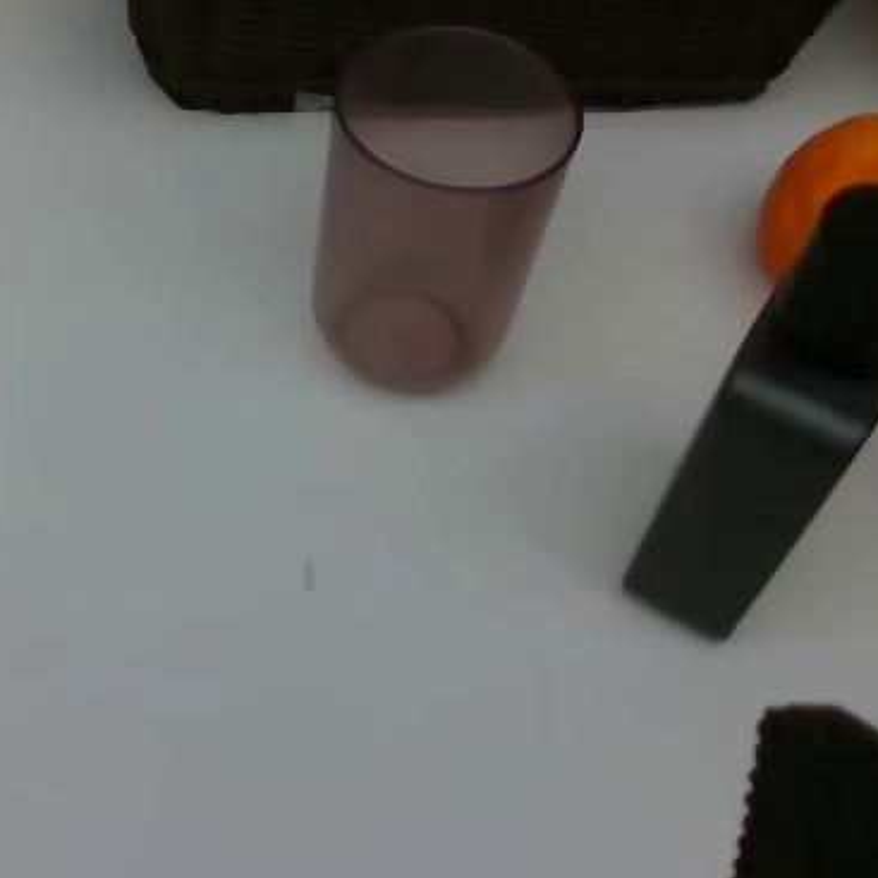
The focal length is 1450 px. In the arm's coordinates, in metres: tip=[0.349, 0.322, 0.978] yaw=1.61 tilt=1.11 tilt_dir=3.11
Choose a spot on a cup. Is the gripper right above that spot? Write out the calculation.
Cup: pixel (441, 211)
Spot straight below the gripper: below the image
Error right in the image ~ 0.074 m
Error up in the image ~ 0.231 m
Image right, in the arm's axes = (cos(yaw), sin(yaw)) = (cos(1.61), sin(1.61)) = (-0.039, 0.999)
Image up, in the arm's axes = (-sin(yaw), cos(yaw)) = (-0.999, -0.039)
Move = error right * image right + error up * image up = 0.074 * (-0.039, 0.999) + 0.231 * (-0.999, -0.039) = (-0.234, 0.065) m
Goal = tip + move = (0.349, 0.322) + (-0.234, 0.065) = (0.115, 0.387) m
Distance to move = sqrt((-0.234)**2 + 0.065**2) = 0.243 m
Lined up (within 0.02 m)? 0.243 >= 0.02, so no
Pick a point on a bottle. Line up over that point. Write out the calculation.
Bottle: pixel (795, 436)
Spot straight below the gripper: below the image
Error right in the image ~ 0.148 m
Error up in the image ~ 0.155 m
Image right, in the arm's axes = (cos(yaw), sin(yaw)) = (cos(1.61), sin(1.61)) = (-0.039, 0.999)
Image up, in the arm's axes = (-sin(yaw), cos(yaw)) = (-0.999, -0.039)
Move = error right * image right + error up * image up = 0.148 * (-0.039, 0.999) + 0.155 * (-0.999, -0.039) = (-0.161, 0.142) m
Goal = tip + move = (0.349, 0.322) + (-0.161, 0.142) = (0.188, 0.464) m
Distance to move = sqrt((-0.161)**2 + 0.142**2) = 0.215 m
Already lined up (within 0.02 m)? 0.215 >= 0.02, so no
